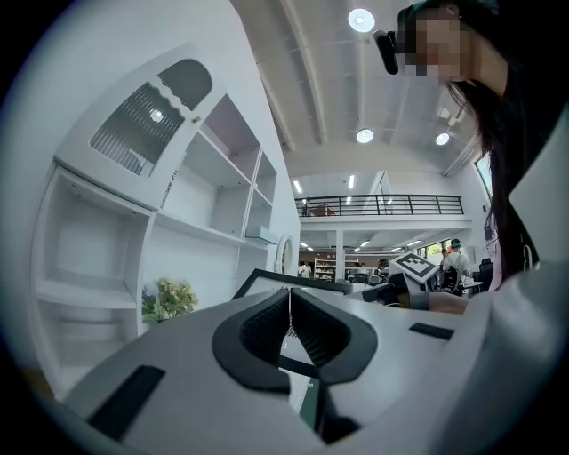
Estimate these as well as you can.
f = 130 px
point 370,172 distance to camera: 506.7 centimetres
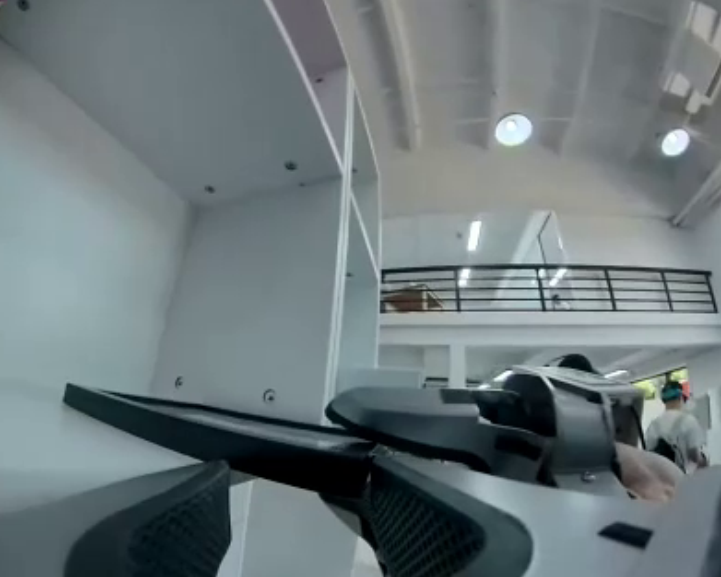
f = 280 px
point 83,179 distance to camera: 21.1 centimetres
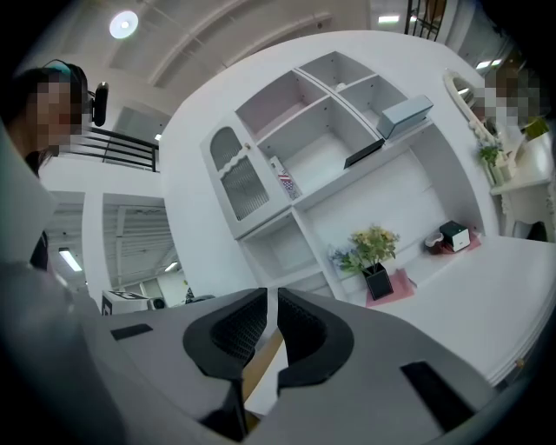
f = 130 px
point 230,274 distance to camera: 93.0 centimetres
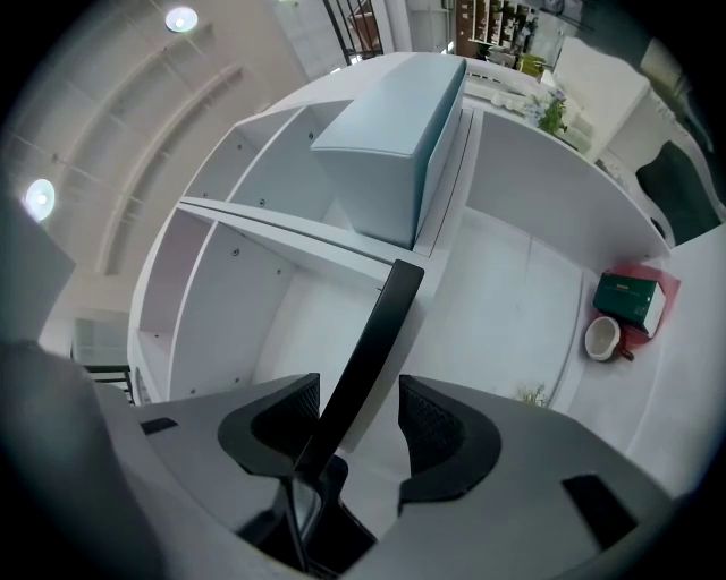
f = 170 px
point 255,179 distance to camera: 24.1 centimetres
